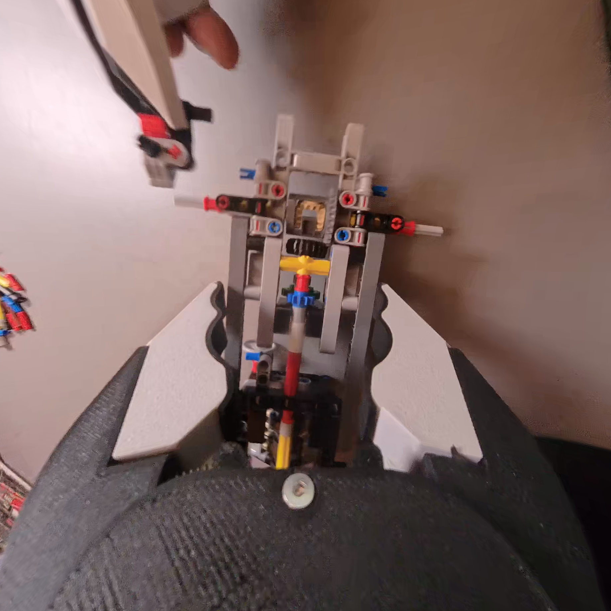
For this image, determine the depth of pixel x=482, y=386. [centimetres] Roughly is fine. Somewhere near 8 centimetres.
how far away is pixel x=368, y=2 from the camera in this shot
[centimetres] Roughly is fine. Maybe 14 centimetres.
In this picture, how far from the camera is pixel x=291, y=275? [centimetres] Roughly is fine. That's 17 centimetres.
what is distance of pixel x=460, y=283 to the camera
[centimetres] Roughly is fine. Around 16 centimetres.
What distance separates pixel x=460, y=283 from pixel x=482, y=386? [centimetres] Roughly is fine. 10 centimetres
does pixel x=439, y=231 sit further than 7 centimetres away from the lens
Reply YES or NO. YES
